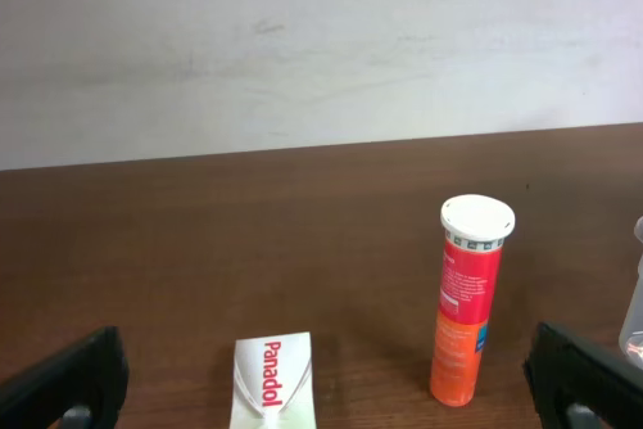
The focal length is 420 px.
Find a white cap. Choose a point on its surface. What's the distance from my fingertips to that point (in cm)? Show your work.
Where the fingertips would meet: at (326, 346), depth: about 9.5 cm
White cap: at (476, 217), depth: about 20.0 cm
Ahead = object depth - fingertip depth = 20.0 - 9.5 = 10.5 cm
Right of the fingertips: about 7.1 cm
Down from the fingertips: about -2.5 cm
Straight-line distance = sqrt(ahead^2 + right^2 + down^2) = sqrt(10.5^2 + 7.1^2 + (-2.5)^2) = 12.9 cm
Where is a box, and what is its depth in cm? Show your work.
Position in the image: (271, 358)
Edge pixels: (234, 380), (311, 380)
Size in the image = 311 - 234 = 77 px
Real size: about 4.7 cm
Distance = focal length * real size / size in the image = 420 * 4.7 / 77 = 25.6 cm
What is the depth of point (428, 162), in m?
0.560
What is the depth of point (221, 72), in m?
0.566
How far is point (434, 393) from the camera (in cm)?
26.4
